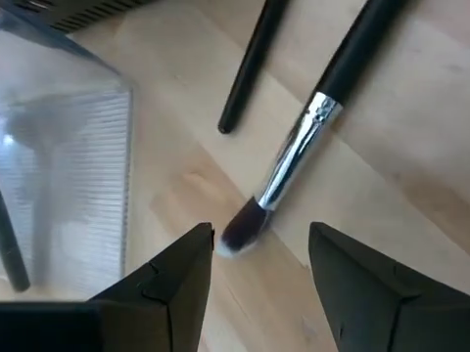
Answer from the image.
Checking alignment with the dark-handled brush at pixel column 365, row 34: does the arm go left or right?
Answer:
right
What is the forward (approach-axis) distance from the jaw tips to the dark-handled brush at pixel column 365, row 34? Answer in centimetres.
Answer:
2.4cm
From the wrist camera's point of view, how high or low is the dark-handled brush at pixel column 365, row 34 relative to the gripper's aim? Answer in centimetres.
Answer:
up: 6.5cm
